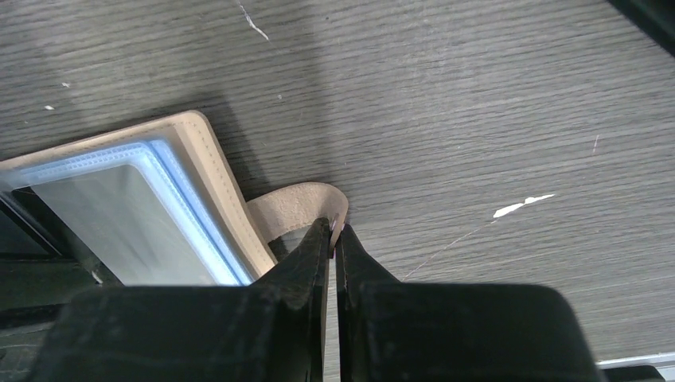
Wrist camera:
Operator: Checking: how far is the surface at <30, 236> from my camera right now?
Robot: Around 13.7 cm.
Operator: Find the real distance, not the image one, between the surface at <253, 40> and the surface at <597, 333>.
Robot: Around 25.9 cm.
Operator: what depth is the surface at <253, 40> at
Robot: Around 10.9 cm.
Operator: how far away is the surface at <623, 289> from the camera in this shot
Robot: Around 19.2 cm.
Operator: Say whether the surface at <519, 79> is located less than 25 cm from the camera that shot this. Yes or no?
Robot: Yes.
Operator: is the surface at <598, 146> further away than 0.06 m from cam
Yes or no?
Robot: Yes.
